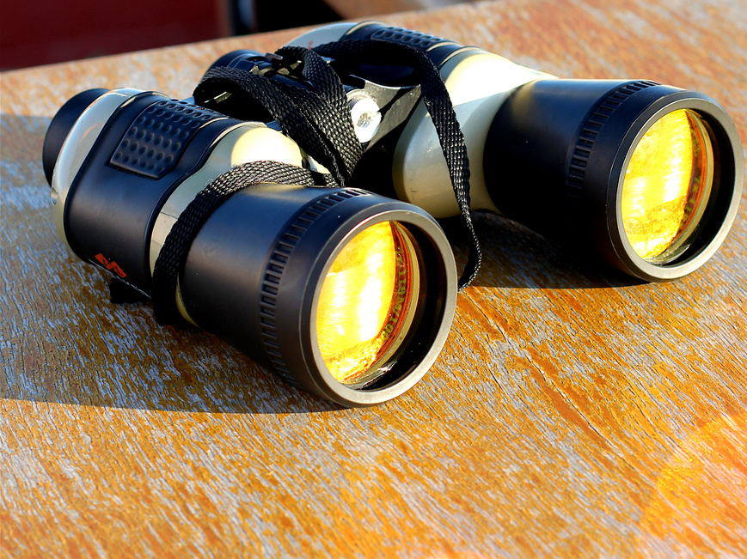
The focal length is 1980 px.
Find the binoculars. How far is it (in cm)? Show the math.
Location: (399, 177)
Endpoints: (54, 215), (737, 166)
Apparent span = √((737 − 54)² + (215 − 166)²) = 685 px
Real span ≈ 20.5 cm
Distance from the camera = focal length × real span / apparent span = 1980 × 20.5 / 685 = 59.3 cm
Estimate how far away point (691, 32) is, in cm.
79.2
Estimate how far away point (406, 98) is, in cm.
62.1
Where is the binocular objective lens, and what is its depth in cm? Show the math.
Location: (368, 302)
Endpoints: (343, 382), (392, 222)
Apparent span = √((392 − 343)² + (382 − 222)²) = 167 px
Real span ≈ 4.7 cm
Distance from the camera = focal length × real span / apparent span = 1980 × 4.7 / 167 = 55.7 cm
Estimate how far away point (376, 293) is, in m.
0.562
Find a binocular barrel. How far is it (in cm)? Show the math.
Location: (569, 154)
Endpoints: (293, 44), (733, 208)
Apparent span = √((733 − 293)² + (208 − 44)²) = 470 px
Real span ≈ 14.6 cm
Distance from the camera = focal length × real span / apparent span = 1980 × 14.6 / 470 = 61.5 cm
